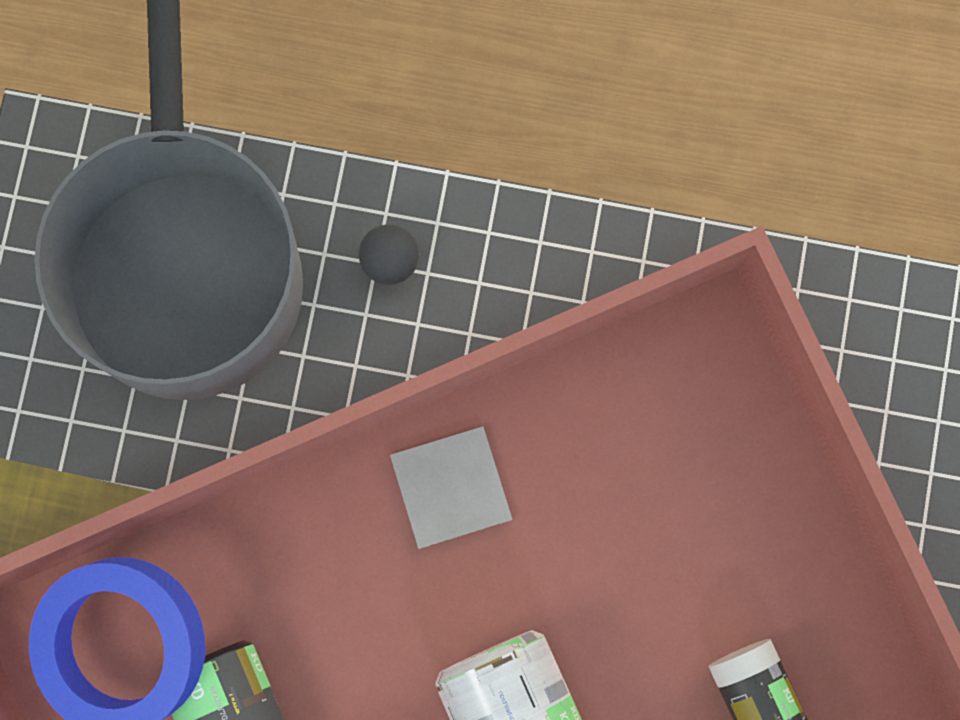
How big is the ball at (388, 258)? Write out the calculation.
Physical size ~ 4.2 cm
Edges: (388, 224), (388, 284)
Apparent size = 284 - 224 = 60 px
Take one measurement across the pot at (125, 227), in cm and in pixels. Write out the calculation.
Physical size ~ 15.9 cm
Edges: (36, 273), (252, 162)
Apparent size = sqrt((252 - 36)**2 + (273 - 162)**2) = 243 px
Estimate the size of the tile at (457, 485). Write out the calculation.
Physical size ~ 6.8 cm
Edges: (404, 502), (497, 473)
Apparent size = sqrt((497 - 404)**2 + (502 - 473)**2) = 97 px
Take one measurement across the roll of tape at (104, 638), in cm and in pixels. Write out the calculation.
Physical size ~ 11.5 cm
Edges: (29, 638), (204, 638)
Apparent size = 204 - 29 = 175 px
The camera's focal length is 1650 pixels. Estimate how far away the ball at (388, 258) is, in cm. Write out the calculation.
Depth = focal length * physical size / apparent size = 1650 * 4.2 / 60 = 115.5 cm
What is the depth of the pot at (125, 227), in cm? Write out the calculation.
Depth = focal length * physical size / apparent size = 1650 * 15.9 / 243 = 108.0 cm
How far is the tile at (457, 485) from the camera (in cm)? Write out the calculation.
Depth = focal length * physical size / apparent size = 1650 * 6.8 / 97 = 115.7 cm
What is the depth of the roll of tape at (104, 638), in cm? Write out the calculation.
Depth = focal length * physical size / apparent size = 1650 * 11.5 / 175 = 108.4 cm
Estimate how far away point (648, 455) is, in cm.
115.9
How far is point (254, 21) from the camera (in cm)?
198.9
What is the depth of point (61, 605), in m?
1.054
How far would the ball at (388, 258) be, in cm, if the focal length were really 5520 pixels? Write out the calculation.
Depth = focal length * physical size / apparent size = 5520 * 4.2 / 60 = 386.4 cm
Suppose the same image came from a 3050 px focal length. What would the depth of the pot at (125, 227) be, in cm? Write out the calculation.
Depth = focal length * physical size / apparent size = 3050 * 15.9 / 243 = 199.6 cm
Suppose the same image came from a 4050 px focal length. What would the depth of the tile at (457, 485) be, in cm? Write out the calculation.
Depth = focal length * physical size / apparent size = 4050 * 6.8 / 97 = 283.9 cm
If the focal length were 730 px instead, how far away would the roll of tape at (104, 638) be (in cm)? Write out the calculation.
Depth = focal length * physical size / apparent size = 730 * 11.5 / 175 = 48.0 cm
